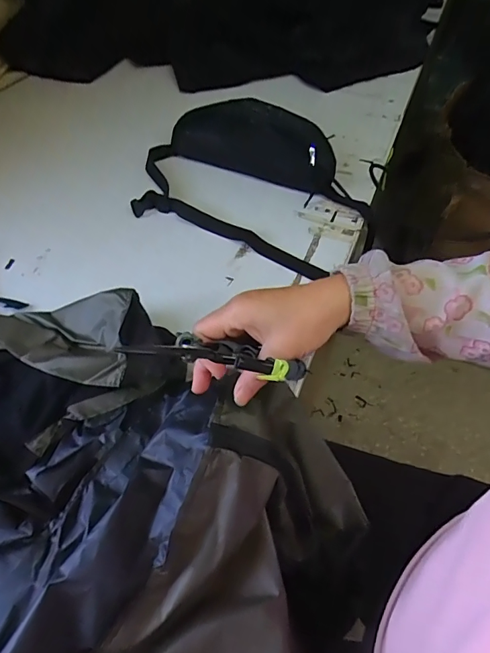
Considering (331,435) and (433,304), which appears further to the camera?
(331,435)

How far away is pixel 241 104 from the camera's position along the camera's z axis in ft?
2.28

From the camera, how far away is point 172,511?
0.37 meters

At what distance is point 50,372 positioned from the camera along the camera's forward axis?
1.536 feet

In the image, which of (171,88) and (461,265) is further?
(171,88)

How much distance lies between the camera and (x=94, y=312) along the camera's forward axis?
519mm

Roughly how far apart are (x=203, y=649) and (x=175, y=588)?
54 millimetres

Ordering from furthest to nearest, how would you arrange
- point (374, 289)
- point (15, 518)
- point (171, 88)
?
1. point (171, 88)
2. point (15, 518)
3. point (374, 289)

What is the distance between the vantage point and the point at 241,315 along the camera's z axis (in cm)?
34.2

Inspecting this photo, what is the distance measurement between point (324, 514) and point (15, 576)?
11.83 inches

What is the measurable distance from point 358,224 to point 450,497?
0.38 meters

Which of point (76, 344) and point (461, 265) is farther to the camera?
point (76, 344)

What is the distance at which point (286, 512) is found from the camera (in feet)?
1.42

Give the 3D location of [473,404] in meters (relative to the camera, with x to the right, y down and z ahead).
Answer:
(0.647, 0.221, 1.225)

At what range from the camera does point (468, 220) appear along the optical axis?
1.05 metres

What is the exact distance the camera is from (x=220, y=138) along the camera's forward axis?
716 mm

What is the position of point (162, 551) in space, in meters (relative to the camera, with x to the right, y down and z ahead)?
(-0.069, 0.188, 0.361)

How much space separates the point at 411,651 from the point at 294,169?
0.59 meters

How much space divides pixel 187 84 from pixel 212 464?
3.949 feet

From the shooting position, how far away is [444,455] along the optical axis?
1133 millimetres

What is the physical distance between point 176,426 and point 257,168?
0.46 m

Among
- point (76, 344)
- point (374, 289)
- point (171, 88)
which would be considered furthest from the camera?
point (171, 88)

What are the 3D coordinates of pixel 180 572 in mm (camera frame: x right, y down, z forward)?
(-53, 204, 358)
